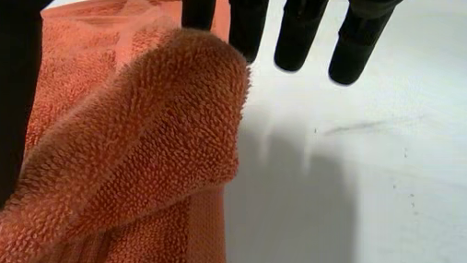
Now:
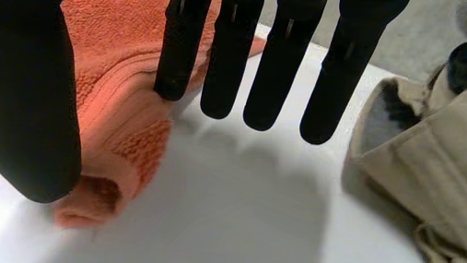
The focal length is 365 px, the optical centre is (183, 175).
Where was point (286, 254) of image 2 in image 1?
out of view
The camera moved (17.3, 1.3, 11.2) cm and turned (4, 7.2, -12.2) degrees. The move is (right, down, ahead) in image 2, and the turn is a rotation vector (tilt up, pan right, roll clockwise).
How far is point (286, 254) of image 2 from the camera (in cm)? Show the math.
Match in image 1: out of view, so can't triangulate
Depth by eye ≈ 16.1 cm
